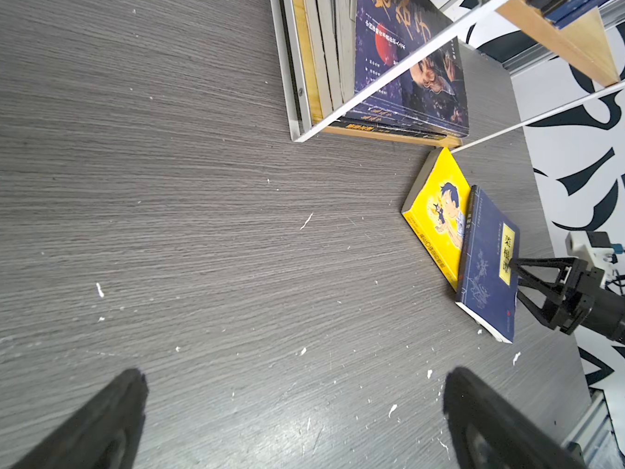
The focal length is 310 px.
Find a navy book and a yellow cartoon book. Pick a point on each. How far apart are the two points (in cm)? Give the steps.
Navy book: at (488, 283), depth ~ 45.1 cm
Yellow cartoon book: at (435, 207), depth ~ 43.4 cm
Offset across the image ~ 13.2 cm
Depth offset = 45.1 - 43.4 = 1.7 cm
Straight-line distance = sqrt(offset across the image**2 + depth offset**2) = sqrt(13.2**2 + 1.7**2) = 13.3 cm
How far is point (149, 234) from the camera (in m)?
0.237
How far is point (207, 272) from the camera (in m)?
0.256
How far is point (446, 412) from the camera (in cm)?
9.5
